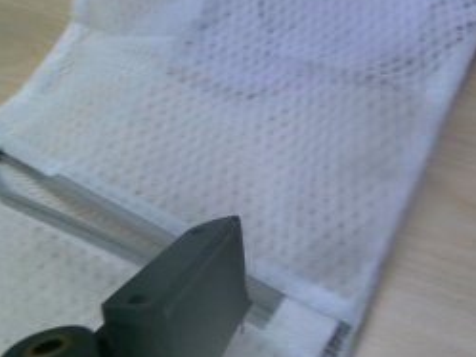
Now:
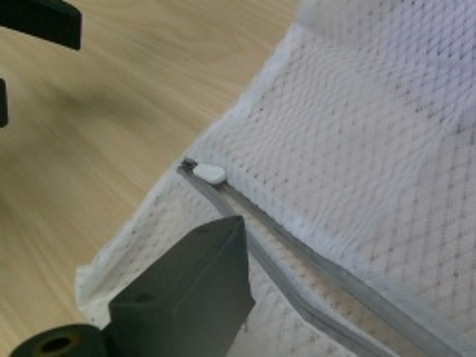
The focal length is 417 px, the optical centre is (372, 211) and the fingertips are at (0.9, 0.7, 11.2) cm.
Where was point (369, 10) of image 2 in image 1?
[134, 4]
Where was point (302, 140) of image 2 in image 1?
[70, 107]
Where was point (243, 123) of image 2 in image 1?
[25, 105]
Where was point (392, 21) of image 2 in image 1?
[154, 11]
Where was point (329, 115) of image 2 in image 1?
[94, 86]
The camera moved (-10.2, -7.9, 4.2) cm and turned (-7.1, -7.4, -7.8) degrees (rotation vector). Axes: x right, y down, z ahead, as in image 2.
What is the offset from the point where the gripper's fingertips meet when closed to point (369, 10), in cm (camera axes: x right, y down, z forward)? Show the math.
Match in image 1: (134, 4)
Lens distortion: small
Corrected for the turn = (134, 4) rotated by (7.1, 7.4, 7.8) degrees = (219, -78)
Shift in x = 219 - 369 = -150 px
Pixels from centre = 219 - 372 = -153 px
Depth = (focal length * move right - pixels from centre * move ahead) / shift = (417 * (-10.2) - (-153) * 4.2) / (-150) = (-4253.4 - (-642.6)) / (-150) = -3610.8 / (-150) = 24.1 cm
Right of the camera = (x - centre x) * depth / focal length = (369 - 372) * 24.1 / 417 = -0.2 cm
Down from the camera = (y - centre y) * depth / focal length = (10 - 211) * 24.1 / 417 = -11.6 cm
Offset = (right, down, depth) - fingertips = (-0.2, -11.6, 24.1) - (0.9, 0.7, 11.2) = (-1.1, -12.3, 12.9) cm
If I closed now, would that point be between the fingertips? no
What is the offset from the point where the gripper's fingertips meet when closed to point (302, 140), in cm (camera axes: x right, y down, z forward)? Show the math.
Match in image 1: (70, 107)
Lens distortion: small
Corrected for the turn = (70, 107) rotated by (7.1, 7.4, 7.8) degrees = (154, 25)
Shift in x = 154 - 302 = -148 px
Pixels from centre = 154 - 372 = -218 px
Depth = (focal length * move right - pixels from centre * move ahead) / shift = (417 * (-10.2) - (-218) * 4.2) / (-148) = (-4253.4 - (-915.6)) / (-148) = -3337.8 / (-148) = 22.6 cm
Right of the camera = (x - centre x) * depth / focal length = (302 - 372) * 22.6 / 417 = -3.8 cm
Down from the camera = (y - centre y) * depth / focal length = (140 - 211) * 22.6 / 417 = -3.8 cm
Offset = (right, down, depth) - fingertips = (-3.8, -3.8, 22.6) - (0.9, 0.7, 11.2) = (-4.7, -4.5, 11.4) cm
If I closed now, would that point be between the fingertips? no
